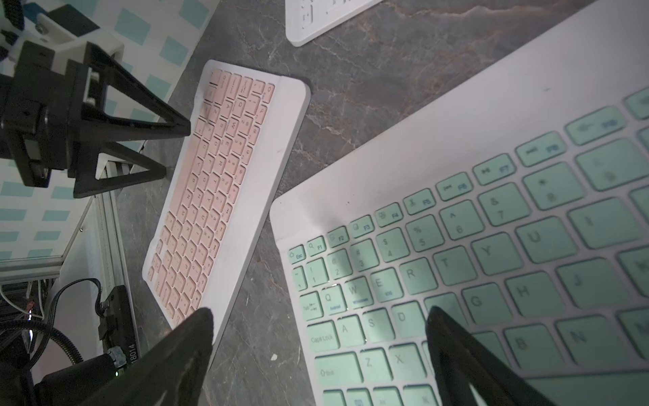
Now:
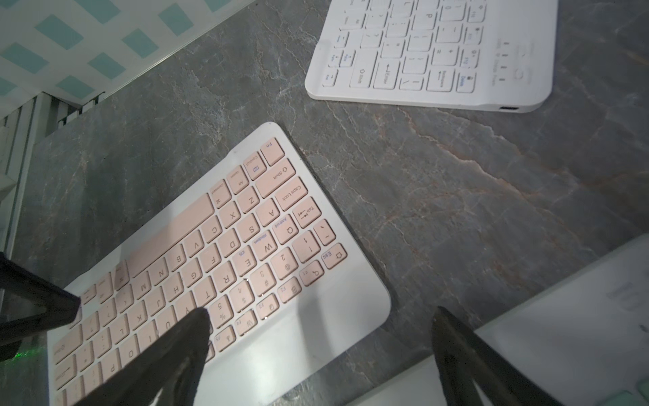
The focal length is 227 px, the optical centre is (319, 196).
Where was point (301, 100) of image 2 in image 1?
[289, 53]
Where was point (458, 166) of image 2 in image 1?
[460, 22]
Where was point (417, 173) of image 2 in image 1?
[418, 53]
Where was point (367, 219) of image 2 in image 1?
[382, 123]
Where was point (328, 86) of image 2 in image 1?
[307, 25]
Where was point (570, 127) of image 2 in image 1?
out of view
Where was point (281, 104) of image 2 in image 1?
[273, 66]
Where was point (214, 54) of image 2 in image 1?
[208, 58]
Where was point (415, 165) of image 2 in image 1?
[415, 47]
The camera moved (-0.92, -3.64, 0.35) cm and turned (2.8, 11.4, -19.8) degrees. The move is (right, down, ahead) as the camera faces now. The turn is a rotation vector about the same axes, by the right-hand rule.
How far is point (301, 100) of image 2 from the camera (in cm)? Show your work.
Match in image 1: (289, 53)
Lens distortion: small, but non-square pixels can throw off triangulation
Estimated depth ≈ 18.1 cm
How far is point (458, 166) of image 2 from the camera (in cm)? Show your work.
Match in image 1: (460, 22)
Lens distortion: small, but non-square pixels can throw off triangulation
Estimated depth ≈ 13.4 cm
